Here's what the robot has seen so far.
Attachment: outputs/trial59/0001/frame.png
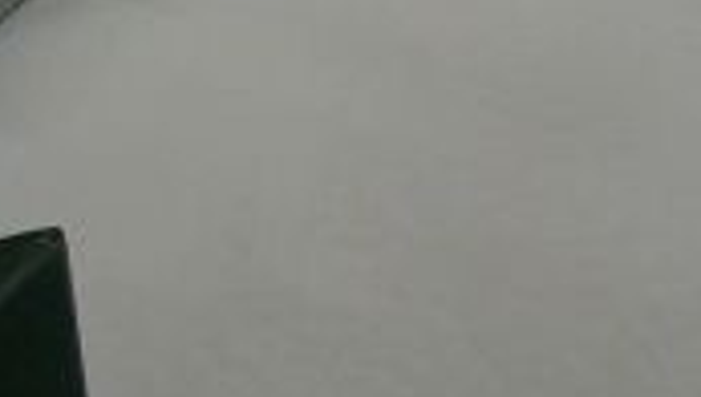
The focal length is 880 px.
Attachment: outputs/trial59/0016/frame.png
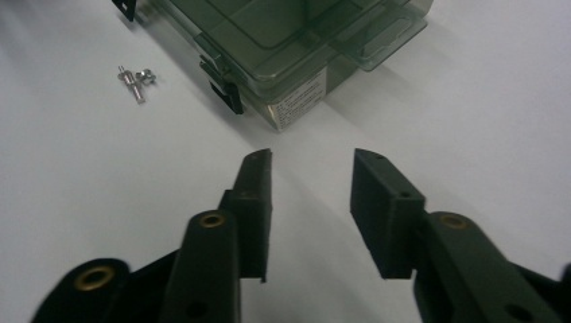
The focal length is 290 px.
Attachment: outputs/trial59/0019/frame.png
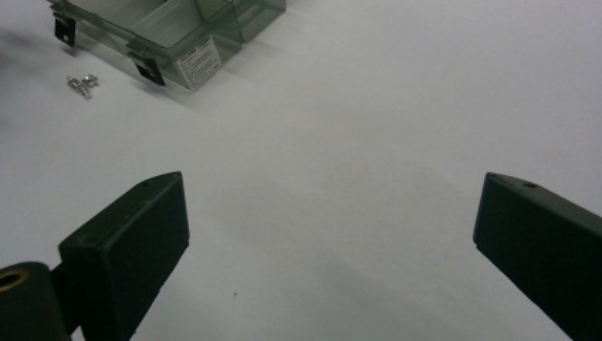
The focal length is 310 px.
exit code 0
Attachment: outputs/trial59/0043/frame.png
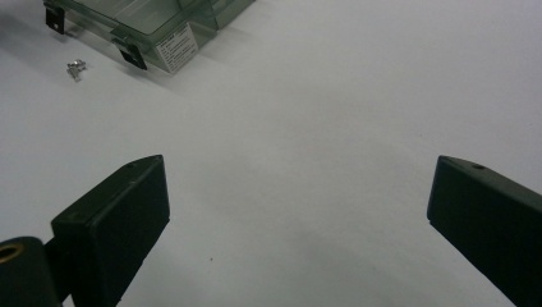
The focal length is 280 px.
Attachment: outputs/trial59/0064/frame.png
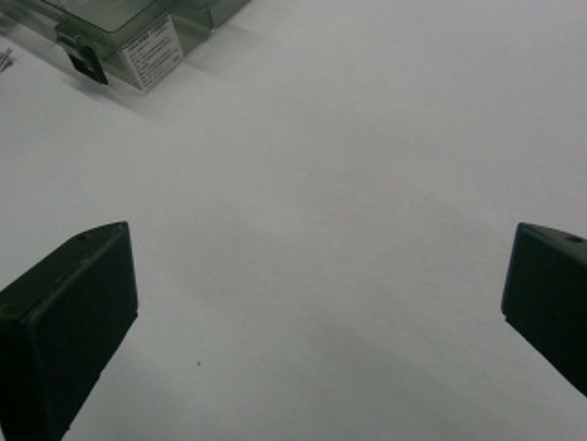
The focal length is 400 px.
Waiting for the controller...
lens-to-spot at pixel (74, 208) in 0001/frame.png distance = 20.5 centimetres
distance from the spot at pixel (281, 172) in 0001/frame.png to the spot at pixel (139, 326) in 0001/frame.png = 4.6 centimetres
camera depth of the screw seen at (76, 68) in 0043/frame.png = 25.9 centimetres
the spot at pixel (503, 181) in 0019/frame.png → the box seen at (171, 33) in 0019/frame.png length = 26.1 centimetres
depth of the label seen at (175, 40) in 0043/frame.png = 22.1 centimetres
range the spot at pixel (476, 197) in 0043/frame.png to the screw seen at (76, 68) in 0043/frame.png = 31.5 centimetres
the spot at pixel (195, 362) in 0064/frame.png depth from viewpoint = 16.0 centimetres
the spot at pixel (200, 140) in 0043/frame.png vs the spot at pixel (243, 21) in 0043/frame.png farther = The spot at pixel (243, 21) in 0043/frame.png
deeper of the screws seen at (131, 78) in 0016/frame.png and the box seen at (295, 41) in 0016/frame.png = The screws
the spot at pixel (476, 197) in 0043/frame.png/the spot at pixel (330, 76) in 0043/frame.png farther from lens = The spot at pixel (330, 76) in 0043/frame.png
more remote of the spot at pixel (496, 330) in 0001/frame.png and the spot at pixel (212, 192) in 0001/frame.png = The spot at pixel (212, 192) in 0001/frame.png
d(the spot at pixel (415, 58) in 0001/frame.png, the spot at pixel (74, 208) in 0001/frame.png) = 8.7 centimetres
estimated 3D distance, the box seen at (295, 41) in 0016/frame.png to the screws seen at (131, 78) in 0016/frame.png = 12.0 centimetres
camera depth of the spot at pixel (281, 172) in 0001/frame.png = 20.3 centimetres
